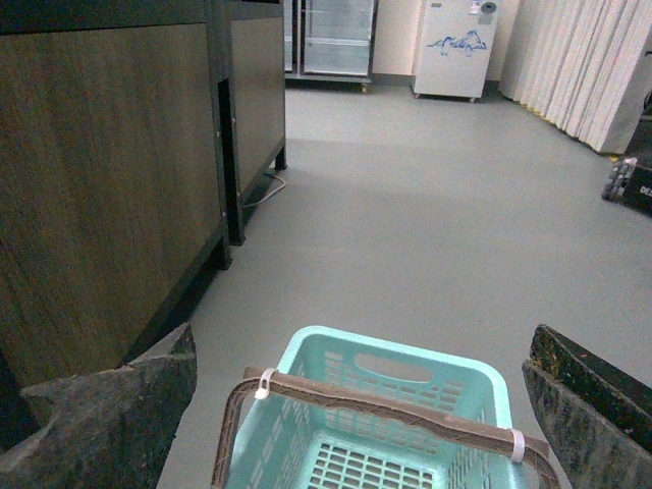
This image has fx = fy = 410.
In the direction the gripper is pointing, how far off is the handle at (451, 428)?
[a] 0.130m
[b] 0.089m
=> [a] 0.130m
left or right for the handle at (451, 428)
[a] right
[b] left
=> [a] right
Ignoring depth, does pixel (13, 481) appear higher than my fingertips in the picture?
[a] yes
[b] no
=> [b] no
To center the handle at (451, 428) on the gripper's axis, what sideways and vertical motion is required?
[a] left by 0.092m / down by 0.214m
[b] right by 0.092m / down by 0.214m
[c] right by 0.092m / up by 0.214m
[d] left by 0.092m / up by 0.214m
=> [b] right by 0.092m / down by 0.214m
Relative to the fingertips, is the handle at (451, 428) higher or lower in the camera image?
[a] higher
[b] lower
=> [b] lower
